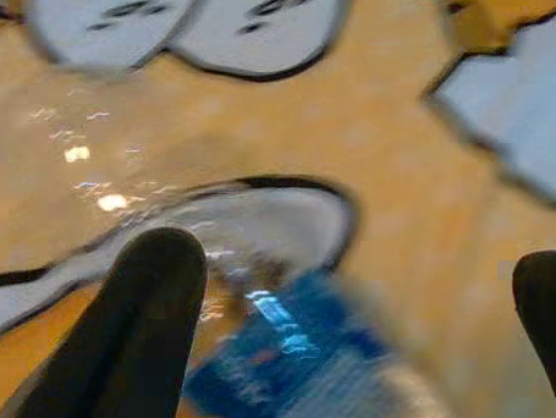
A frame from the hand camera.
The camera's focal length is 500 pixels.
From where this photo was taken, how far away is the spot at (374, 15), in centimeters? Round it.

26 centimeters

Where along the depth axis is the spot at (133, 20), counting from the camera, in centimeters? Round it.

29 centimeters

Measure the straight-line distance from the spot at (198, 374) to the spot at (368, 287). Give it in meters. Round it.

0.07 meters

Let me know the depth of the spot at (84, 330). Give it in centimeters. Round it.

7 centimeters

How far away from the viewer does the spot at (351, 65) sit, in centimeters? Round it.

24 centimeters

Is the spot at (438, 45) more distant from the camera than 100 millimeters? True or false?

true

